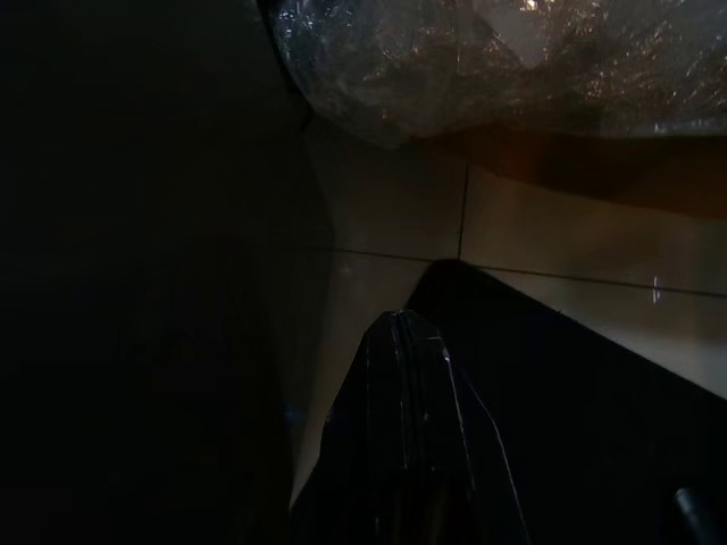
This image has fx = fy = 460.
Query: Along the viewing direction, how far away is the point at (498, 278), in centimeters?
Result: ~68.4 centimeters
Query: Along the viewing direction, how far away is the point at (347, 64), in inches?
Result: ~14.9 inches
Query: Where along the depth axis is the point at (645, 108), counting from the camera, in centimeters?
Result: ~38.2 centimeters
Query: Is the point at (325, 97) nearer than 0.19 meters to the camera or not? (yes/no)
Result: no
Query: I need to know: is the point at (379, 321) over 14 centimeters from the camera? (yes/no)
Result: no
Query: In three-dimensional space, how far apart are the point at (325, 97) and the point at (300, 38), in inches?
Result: ~2.0 inches
